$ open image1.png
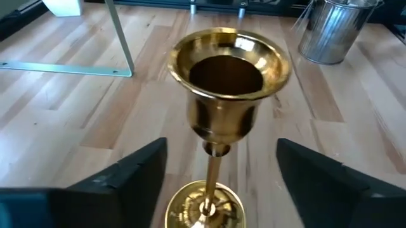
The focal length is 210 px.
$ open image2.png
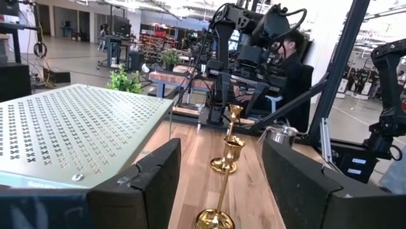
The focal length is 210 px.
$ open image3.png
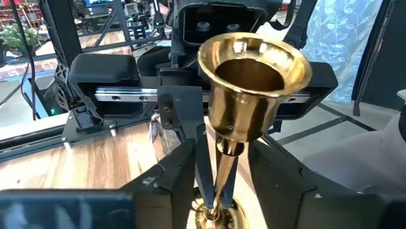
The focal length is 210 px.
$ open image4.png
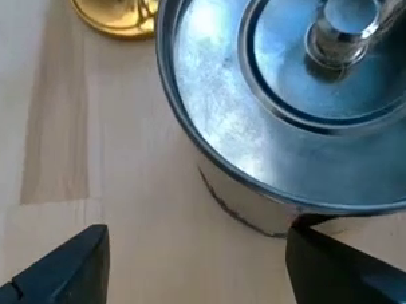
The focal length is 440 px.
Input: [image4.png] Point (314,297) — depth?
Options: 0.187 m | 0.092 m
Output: 0.092 m
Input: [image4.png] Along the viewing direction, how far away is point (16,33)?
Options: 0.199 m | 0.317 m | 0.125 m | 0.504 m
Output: 0.199 m
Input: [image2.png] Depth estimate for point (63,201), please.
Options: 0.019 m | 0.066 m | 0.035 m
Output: 0.035 m
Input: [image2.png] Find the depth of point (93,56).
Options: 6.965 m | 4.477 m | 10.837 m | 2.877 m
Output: 4.477 m
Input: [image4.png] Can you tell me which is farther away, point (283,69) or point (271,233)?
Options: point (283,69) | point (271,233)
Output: point (271,233)
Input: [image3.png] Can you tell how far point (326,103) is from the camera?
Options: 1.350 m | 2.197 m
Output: 2.197 m
